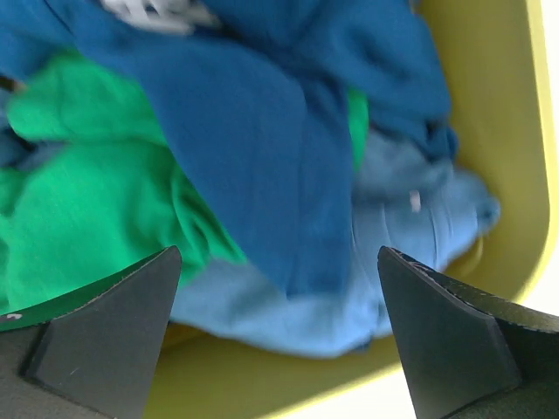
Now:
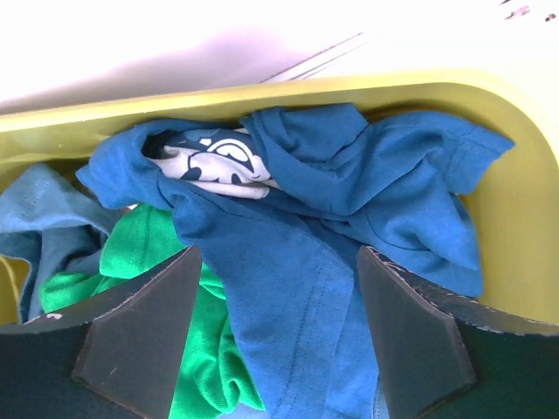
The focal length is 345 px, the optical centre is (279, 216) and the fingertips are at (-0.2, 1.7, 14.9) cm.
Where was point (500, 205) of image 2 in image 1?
out of view
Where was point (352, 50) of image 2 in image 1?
out of view
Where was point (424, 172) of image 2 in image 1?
out of view
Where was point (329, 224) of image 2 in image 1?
[273, 56]
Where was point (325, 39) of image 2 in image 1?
out of view
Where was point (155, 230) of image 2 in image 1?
[70, 79]
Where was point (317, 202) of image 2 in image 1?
[251, 30]
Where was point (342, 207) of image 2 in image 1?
[282, 34]
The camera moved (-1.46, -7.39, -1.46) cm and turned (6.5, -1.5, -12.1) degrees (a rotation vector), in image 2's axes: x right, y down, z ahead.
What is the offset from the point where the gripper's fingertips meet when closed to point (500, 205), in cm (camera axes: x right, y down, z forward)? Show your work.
In image 1: out of view, so can't triangulate
Estimated depth ≈ 21.5 cm
Right of the camera ≈ 14.0 cm
Down from the camera ≈ -0.7 cm
From the fingertips = (right, down, depth) - fingertips = (14.0, -0.7, 21.5) - (-0.2, 1.7, 14.9) = (14.2, -2.4, 6.6) cm
Between the fingers? no
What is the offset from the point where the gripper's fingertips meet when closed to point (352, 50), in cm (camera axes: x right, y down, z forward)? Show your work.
In image 1: out of view, so can't triangulate
Estimated depth ≈ 31.9 cm
Right of the camera ≈ 6.8 cm
Down from the camera ≈ -15.5 cm
From the fingertips = (right, down, depth) - fingertips = (6.8, -15.5, 31.9) - (-0.2, 1.7, 14.9) = (7.0, -17.2, 17.0) cm
Between the fingers? no
